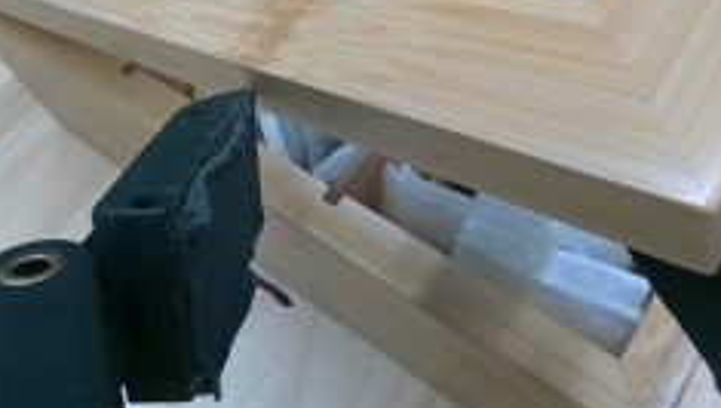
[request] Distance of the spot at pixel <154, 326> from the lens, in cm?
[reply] 8.0 cm
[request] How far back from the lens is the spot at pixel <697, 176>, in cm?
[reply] 6.9 cm
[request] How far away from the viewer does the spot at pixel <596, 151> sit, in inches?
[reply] 3.0 in
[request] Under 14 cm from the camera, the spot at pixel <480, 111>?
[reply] yes
